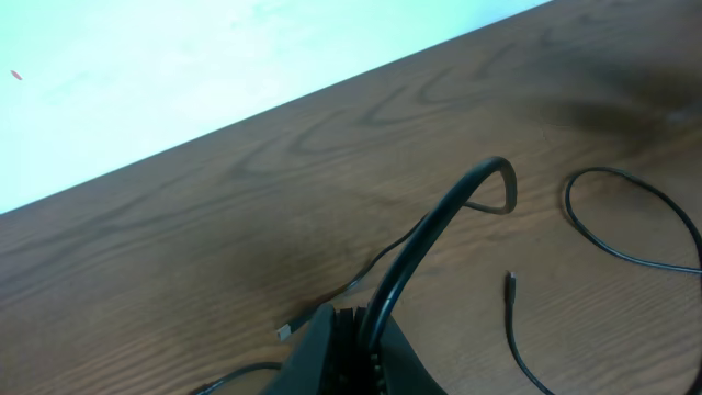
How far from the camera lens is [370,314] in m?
0.077

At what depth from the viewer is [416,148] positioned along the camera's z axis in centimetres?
48.8

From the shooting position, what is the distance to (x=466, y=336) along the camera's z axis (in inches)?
13.63

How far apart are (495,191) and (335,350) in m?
0.403

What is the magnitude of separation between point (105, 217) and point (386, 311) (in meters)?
0.527

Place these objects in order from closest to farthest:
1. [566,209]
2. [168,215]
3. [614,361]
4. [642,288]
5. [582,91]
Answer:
[614,361]
[642,288]
[566,209]
[168,215]
[582,91]

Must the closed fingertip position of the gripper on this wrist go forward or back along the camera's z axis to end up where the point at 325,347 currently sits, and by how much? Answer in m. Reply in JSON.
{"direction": "back", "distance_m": 0.026}

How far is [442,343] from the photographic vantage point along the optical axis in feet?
1.131

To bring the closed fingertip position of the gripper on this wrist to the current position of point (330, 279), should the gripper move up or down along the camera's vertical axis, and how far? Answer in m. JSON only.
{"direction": "down", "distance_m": 0.056}

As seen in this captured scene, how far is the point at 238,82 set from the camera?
0.511 meters

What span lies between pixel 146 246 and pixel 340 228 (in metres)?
0.246

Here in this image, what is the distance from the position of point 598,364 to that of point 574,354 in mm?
20

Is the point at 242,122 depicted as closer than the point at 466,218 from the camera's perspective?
No

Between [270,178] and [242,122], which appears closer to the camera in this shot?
[270,178]

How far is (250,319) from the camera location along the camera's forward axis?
0.378 metres

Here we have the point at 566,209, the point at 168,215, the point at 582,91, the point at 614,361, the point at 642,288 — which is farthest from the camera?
the point at 582,91

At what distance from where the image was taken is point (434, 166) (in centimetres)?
46.7

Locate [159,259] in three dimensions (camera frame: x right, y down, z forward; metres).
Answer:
(-0.237, 0.075, 0.432)

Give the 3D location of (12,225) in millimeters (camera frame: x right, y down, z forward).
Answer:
(-472, 38, 488)

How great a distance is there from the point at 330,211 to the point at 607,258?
309 mm

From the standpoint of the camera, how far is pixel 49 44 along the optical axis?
38.6cm

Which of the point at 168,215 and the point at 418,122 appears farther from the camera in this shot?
the point at 418,122

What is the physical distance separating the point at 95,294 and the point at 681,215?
673 millimetres

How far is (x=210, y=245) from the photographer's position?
0.436 metres

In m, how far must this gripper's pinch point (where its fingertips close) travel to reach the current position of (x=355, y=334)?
0.016

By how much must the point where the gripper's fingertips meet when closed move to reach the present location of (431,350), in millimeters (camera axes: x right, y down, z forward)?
(76, 114, 247)

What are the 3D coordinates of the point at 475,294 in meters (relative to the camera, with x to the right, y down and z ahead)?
(0.126, 0.100, 0.368)
